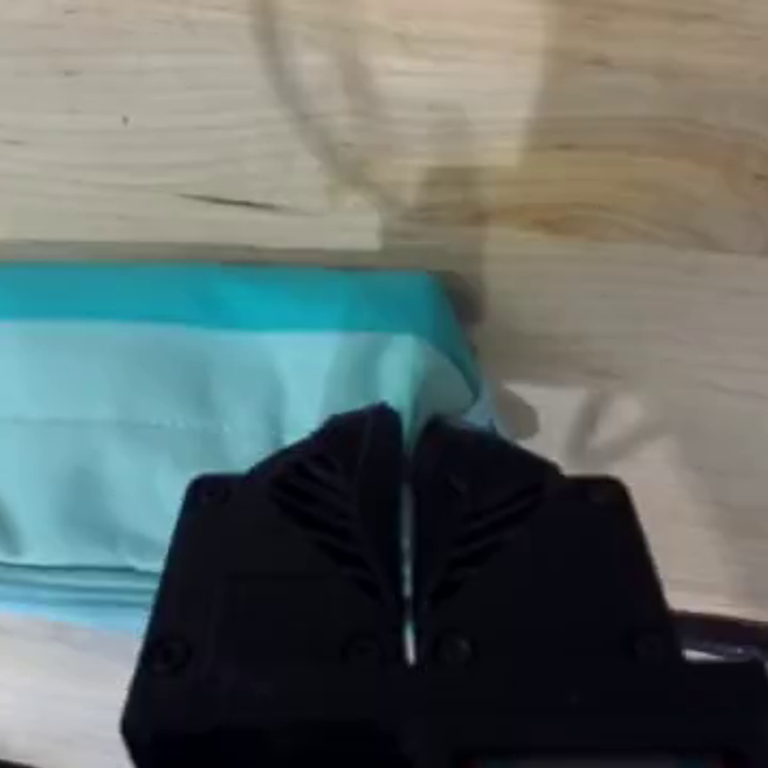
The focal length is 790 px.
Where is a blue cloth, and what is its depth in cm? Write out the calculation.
Position in the image: (50, 387)
Edges: (115, 626), (128, 266)
Apparent span = sqrt((128 - 115)**2 + (626 - 266)**2) = 360 px
True span ~ 10.6 cm
Depth = focal length * true span / apparent span = 790 * 10.6 / 360 = 23.3 cm
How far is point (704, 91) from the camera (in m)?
0.197
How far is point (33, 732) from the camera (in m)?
0.450
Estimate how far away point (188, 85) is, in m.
0.222
